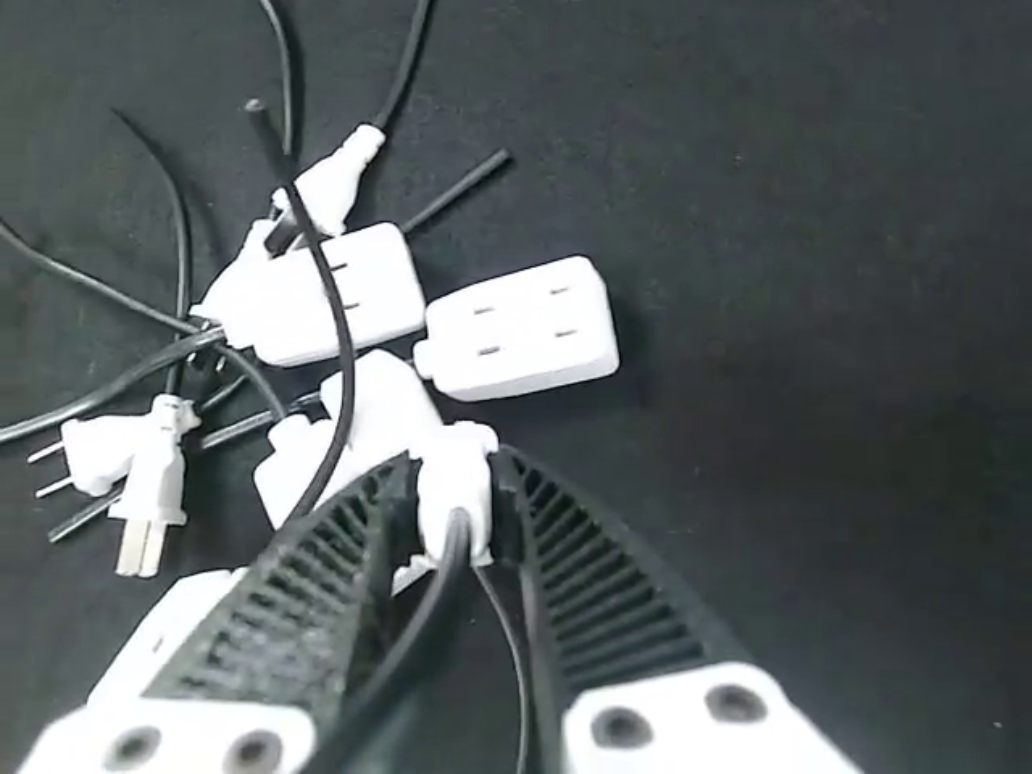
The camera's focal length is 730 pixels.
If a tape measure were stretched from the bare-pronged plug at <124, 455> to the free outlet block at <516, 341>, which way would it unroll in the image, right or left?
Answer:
Right
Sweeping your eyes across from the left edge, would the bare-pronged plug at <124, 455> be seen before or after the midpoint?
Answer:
Before
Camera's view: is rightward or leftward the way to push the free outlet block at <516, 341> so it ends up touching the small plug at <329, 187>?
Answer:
Leftward
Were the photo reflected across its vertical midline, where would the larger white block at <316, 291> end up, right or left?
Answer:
Right
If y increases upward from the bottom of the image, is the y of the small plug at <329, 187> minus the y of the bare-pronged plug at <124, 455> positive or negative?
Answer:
Positive
